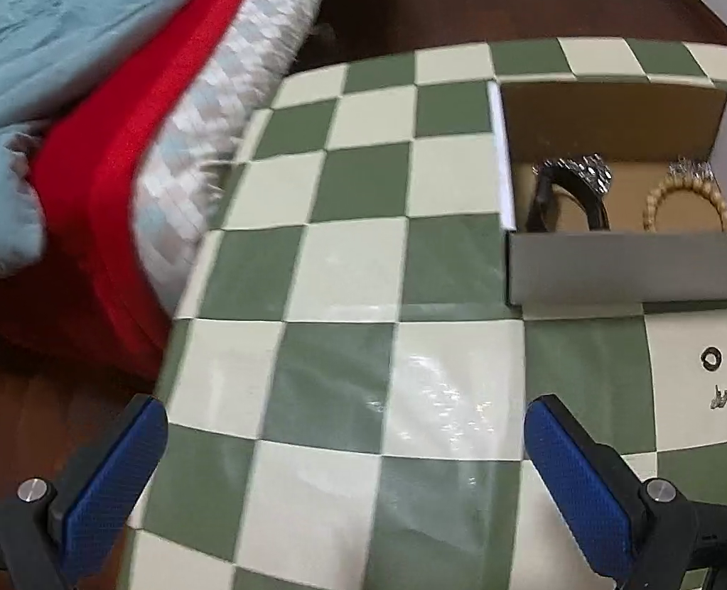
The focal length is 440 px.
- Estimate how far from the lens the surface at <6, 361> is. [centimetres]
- Estimated at 101.5 cm.
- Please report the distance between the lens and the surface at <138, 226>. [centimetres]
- I'd say 36.9 cm.
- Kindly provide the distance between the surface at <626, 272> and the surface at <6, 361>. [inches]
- My estimate is 59.3 in.
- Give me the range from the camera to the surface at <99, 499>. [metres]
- 0.068 m from the camera.
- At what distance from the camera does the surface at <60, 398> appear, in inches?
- About 34.5 in.
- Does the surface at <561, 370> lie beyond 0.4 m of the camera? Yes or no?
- No.
